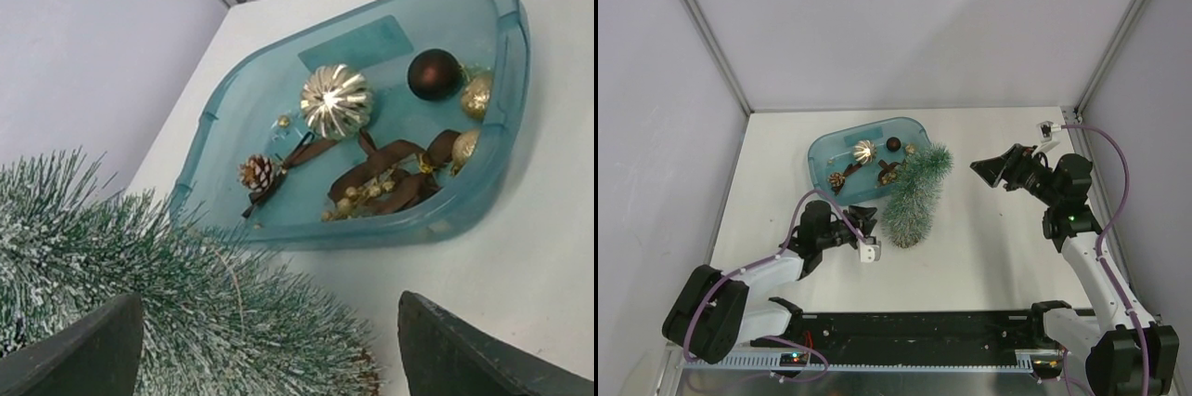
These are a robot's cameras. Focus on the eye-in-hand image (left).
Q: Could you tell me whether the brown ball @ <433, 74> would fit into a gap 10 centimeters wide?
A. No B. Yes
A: B.
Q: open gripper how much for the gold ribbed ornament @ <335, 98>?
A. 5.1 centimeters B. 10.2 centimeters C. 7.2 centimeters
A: C.
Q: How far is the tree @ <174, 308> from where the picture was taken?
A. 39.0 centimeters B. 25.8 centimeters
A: B.
